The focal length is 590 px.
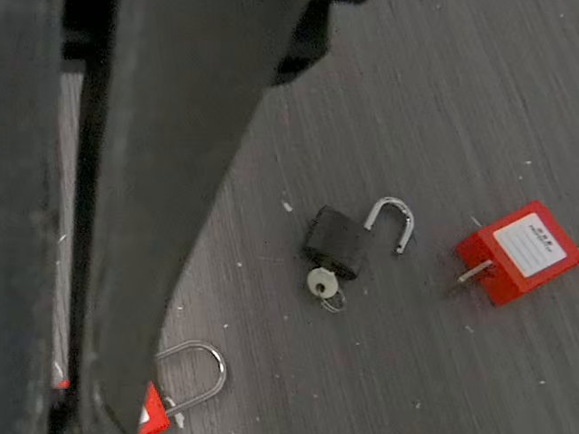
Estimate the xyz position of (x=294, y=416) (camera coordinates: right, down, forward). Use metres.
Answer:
(0.002, 0.097, 0.322)

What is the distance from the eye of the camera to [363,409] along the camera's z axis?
338 mm

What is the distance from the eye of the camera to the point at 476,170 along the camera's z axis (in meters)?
0.433

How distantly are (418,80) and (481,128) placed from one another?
0.153 ft

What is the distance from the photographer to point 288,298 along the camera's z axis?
0.350 meters

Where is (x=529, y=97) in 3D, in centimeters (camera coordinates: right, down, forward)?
(13.7, -6.7, 47.4)

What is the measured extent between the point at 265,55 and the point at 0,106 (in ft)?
0.091

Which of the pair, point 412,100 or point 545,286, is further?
point 412,100

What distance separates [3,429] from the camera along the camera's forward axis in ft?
0.210

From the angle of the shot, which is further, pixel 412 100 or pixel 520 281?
pixel 412 100

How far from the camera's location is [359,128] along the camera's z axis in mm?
420

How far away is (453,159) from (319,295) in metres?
0.130

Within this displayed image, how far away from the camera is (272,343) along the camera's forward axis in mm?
335

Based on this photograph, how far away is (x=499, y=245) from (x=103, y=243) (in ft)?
1.127

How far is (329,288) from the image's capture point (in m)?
0.357

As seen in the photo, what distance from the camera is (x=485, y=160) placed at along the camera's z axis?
1.441ft

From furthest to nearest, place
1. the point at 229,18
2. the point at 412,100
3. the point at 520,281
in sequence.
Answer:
the point at 412,100 → the point at 520,281 → the point at 229,18

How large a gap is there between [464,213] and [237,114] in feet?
1.191

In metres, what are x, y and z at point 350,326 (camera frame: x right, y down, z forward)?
(0.029, 0.057, 0.356)

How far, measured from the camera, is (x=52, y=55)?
0.059m

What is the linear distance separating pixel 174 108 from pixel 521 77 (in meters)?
0.446

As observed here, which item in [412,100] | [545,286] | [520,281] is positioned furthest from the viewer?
[412,100]
